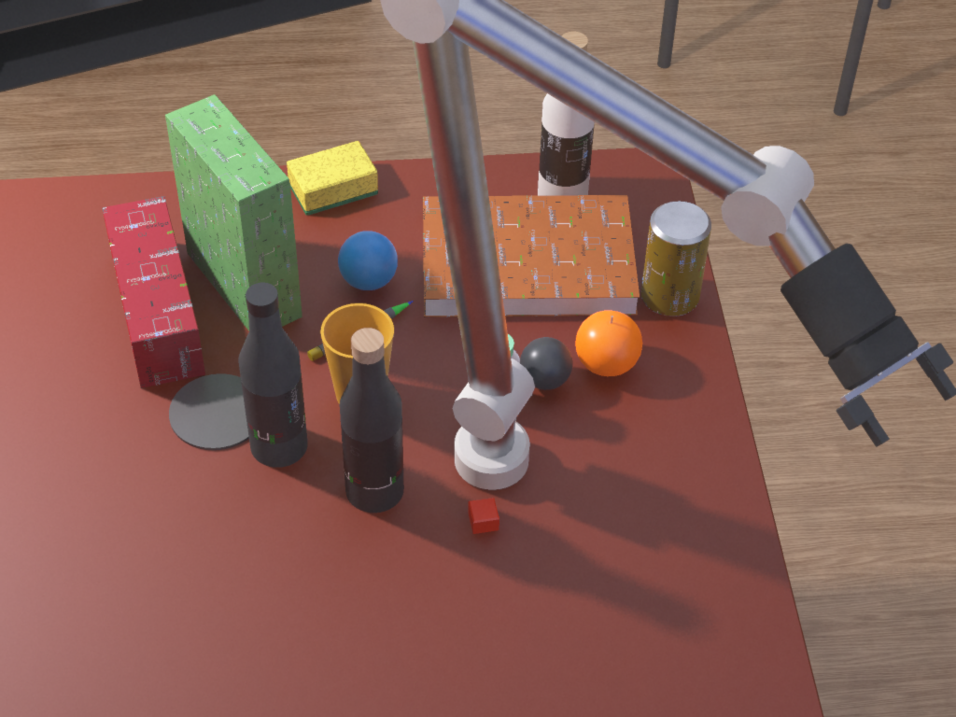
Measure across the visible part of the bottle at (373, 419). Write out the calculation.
Physical size ≈ 5.8 cm
Endpoints: (341, 421), (402, 419)
Apparent size = √((402 - 341)² + (421 - 419)²) = 61 px
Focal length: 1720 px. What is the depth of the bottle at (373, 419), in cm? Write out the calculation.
Distance from the camera = focal length × physical size / apparent size = 1720 × 5.8 / 61 = 163.5 cm
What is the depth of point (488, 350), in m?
1.630
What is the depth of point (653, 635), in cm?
165.5
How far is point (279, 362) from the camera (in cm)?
166.8
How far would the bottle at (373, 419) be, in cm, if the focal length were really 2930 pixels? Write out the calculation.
Distance from the camera = focal length × physical size / apparent size = 2930 × 5.8 / 61 = 278.6 cm
